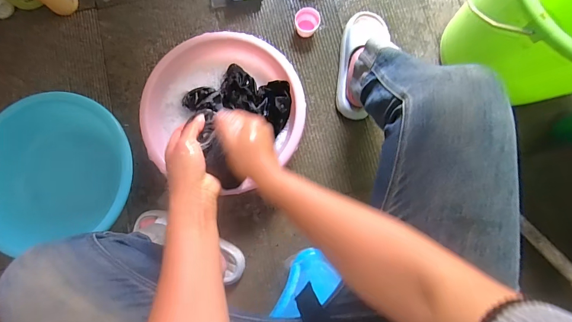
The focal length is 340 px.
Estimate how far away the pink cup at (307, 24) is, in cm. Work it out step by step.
Edge pixels: (307, 7), (307, 37)
True span ≈ 7.7 cm
Span in pixels = 37 - 7 = 30 px
Distance = focal length · true span / span in pixels = 340 · 7.7 / 30 = 87.3 cm
